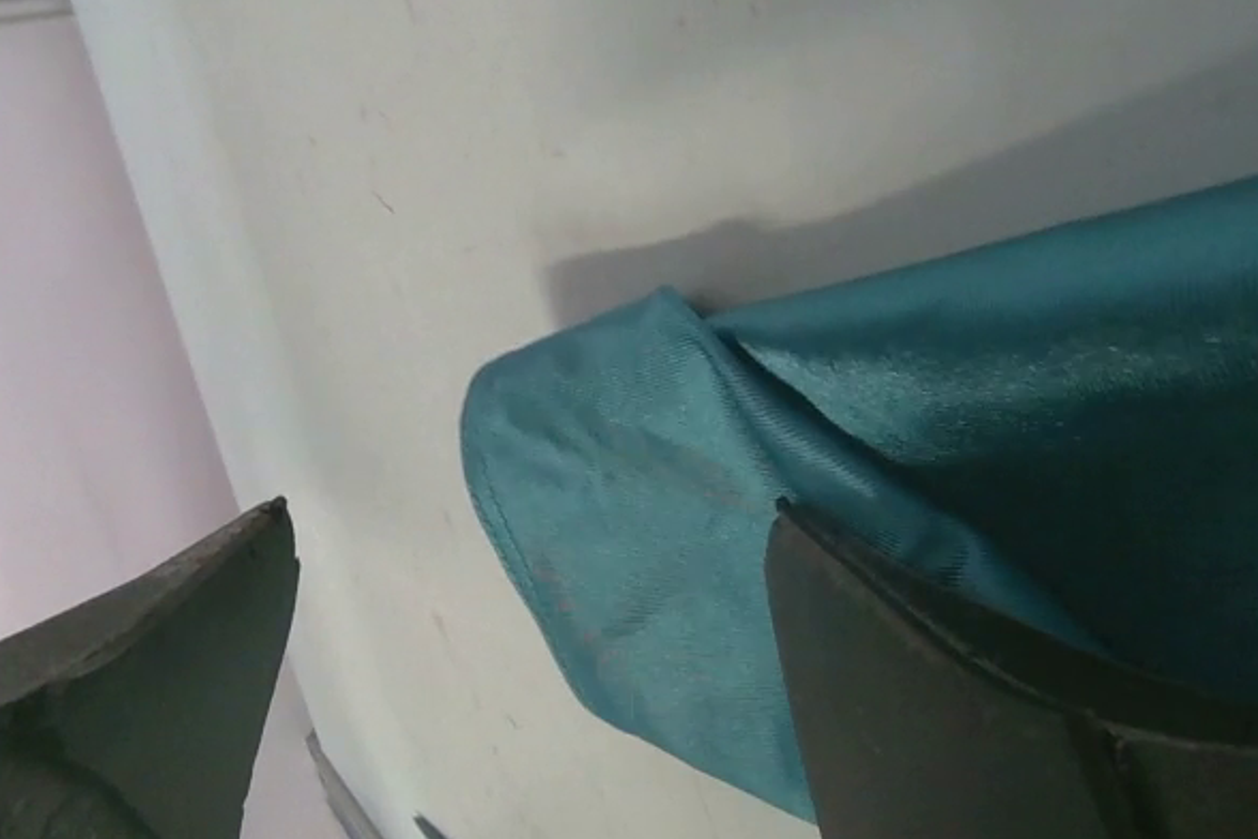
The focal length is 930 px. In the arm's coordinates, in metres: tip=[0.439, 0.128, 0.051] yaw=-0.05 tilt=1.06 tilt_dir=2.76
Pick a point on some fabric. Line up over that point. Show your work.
Fabric: at (1102, 412)
Going straight down, the gripper lands at: (639, 473)
Gap right in the image ≈ 0.063 m
Gap up in the image ≈ 0.047 m
Image right, in the arm's axes = (cos(yaw), sin(yaw)) = (cos(-0.05), sin(-0.05)) = (0.999, -0.050)
Image up, in the arm's axes = (-sin(yaw), cos(yaw)) = (0.050, 0.999)
Move = gap right × image right + gap up × image up = 0.063 × (0.999, -0.050) + 0.047 × (0.050, 0.999) = (0.065, 0.044) m
New position = tip + move = (0.439, 0.128) + (0.065, 0.044) = (0.504, 0.172) m
Length of the move = √(0.065² + 0.044²) = 0.078 m
Lined up before the move (within 0.02 m)? 0.078 ≥ 0.02, so no
